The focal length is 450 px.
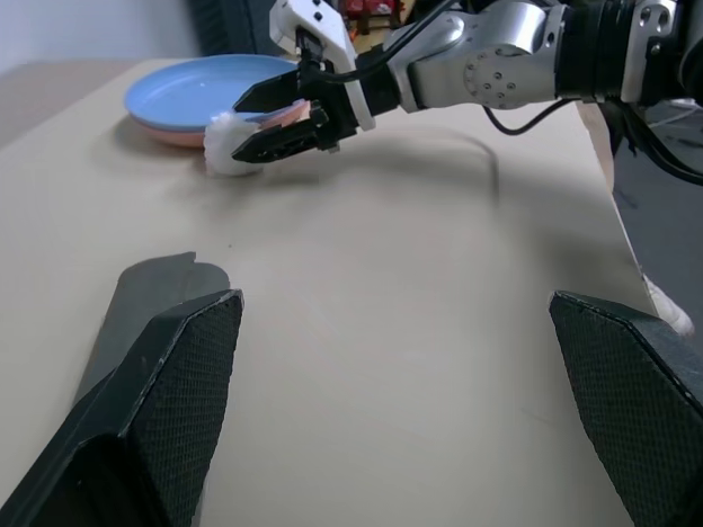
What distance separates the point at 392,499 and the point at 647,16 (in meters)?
0.302

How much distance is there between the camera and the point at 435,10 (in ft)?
1.015

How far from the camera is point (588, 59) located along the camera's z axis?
0.282 metres

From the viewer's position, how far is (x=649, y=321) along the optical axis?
0.075 m

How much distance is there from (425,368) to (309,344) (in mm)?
66

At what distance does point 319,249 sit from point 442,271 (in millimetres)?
87

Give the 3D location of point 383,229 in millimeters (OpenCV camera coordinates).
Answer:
(24, -25, 329)

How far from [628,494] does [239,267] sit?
26.8cm

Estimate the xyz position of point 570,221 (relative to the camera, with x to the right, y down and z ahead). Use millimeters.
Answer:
(161, -31, 323)

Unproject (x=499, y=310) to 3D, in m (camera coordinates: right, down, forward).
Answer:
(0.088, 0.028, 0.263)

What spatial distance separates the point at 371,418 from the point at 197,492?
14.9cm

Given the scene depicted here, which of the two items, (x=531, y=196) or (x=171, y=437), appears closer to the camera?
(x=171, y=437)

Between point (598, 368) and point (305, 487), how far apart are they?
5.92 inches

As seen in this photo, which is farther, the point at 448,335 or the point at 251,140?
the point at 251,140

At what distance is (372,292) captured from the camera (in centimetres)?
28.0

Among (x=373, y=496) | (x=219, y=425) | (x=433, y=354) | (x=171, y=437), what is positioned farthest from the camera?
(x=433, y=354)

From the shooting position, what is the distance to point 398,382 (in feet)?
0.750

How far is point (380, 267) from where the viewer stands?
0.977 ft

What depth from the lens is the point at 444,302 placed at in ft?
0.886

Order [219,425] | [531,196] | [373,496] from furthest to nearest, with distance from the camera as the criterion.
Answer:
[531,196], [373,496], [219,425]

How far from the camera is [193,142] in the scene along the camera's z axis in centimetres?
42.9

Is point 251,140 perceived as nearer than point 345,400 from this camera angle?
No

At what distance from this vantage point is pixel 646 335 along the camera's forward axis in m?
0.072
